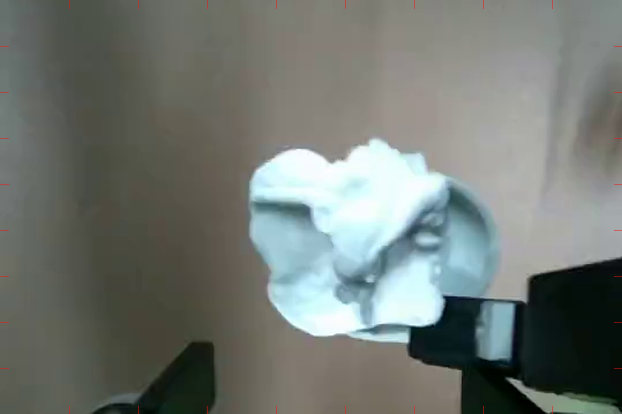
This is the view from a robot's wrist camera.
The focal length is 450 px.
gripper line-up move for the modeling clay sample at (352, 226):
Right 0.4 centimeters; up 4.9 centimeters.
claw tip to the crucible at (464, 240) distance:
5.6 centimeters.
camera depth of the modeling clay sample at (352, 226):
12.4 centimeters.
